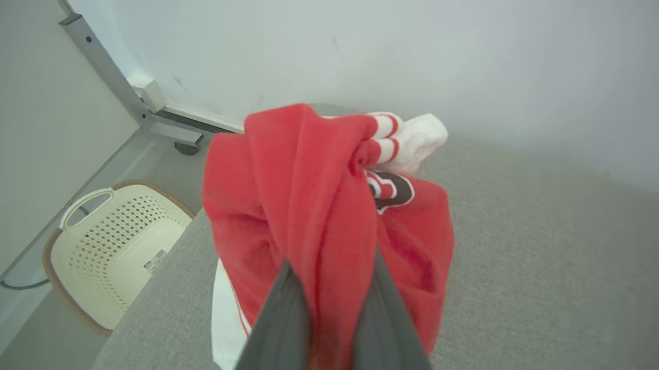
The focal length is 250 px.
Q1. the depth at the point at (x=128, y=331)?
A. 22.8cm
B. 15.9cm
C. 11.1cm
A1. A

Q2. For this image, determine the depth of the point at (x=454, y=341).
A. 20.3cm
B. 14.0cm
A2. A

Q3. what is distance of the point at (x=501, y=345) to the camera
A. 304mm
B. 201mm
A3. B

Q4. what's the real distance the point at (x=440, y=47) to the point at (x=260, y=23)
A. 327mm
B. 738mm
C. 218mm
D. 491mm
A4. A

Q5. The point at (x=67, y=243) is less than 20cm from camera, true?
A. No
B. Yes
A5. A

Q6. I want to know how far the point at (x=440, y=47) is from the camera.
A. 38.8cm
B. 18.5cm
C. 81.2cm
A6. A

